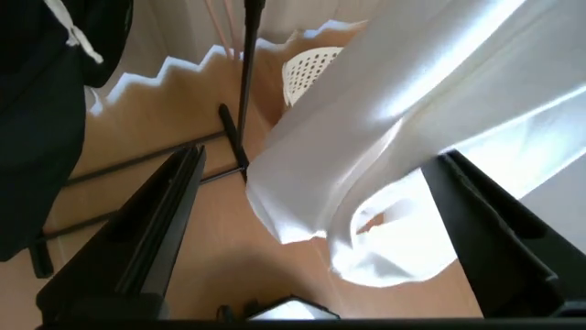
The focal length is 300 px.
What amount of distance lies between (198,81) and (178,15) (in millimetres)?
328

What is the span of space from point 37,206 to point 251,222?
75.2cm

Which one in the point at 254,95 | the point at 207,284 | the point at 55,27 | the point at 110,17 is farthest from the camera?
the point at 254,95

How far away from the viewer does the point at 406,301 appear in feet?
3.99

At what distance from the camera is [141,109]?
1201mm

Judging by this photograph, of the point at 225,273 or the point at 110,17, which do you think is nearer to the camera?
the point at 110,17

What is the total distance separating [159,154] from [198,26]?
498mm

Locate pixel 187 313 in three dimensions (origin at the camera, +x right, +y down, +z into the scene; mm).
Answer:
(-356, 518, 1041)

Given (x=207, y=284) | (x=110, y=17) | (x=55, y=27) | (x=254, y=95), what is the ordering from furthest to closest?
(x=254, y=95) > (x=207, y=284) > (x=110, y=17) > (x=55, y=27)

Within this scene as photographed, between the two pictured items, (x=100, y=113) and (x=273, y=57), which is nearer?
(x=100, y=113)

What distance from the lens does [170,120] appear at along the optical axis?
121.6 cm

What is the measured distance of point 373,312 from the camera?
1170 mm

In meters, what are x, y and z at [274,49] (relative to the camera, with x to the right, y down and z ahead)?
(-0.071, -0.554, 1.425)

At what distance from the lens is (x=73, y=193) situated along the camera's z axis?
3.512ft

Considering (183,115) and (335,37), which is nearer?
(183,115)

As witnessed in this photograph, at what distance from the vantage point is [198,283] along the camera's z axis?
107.9 cm

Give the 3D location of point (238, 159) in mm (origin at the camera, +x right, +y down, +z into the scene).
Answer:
(-207, -23, 1225)

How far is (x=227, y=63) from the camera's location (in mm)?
1344

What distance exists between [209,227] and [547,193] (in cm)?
132.3

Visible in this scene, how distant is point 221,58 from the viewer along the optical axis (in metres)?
1.34

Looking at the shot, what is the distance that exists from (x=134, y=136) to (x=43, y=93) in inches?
31.12

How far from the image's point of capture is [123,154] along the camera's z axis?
3.735 ft

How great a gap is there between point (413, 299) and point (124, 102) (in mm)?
1417
